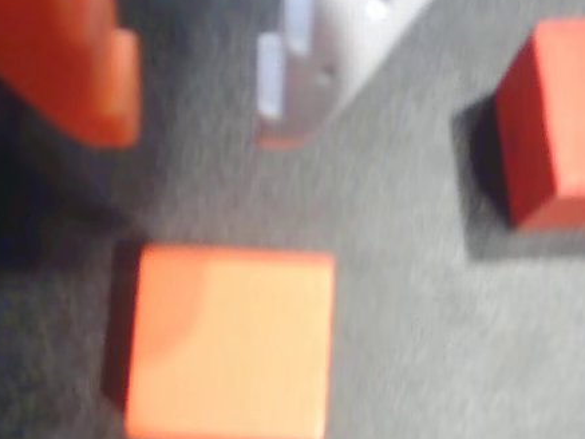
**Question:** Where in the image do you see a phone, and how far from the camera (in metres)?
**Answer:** I can't find the phone in this picture.

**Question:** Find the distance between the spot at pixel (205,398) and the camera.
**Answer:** About 0.136 m from the camera.

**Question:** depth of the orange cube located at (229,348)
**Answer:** Looks like 0.139 m.

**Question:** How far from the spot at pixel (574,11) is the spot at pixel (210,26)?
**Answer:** 0.080 m or so.

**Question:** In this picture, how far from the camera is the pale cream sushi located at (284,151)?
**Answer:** I'd need a view that shows the pale cream sushi, and this one doesn't.

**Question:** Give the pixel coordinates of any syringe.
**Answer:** I can't tell, because I don't see any syringe.

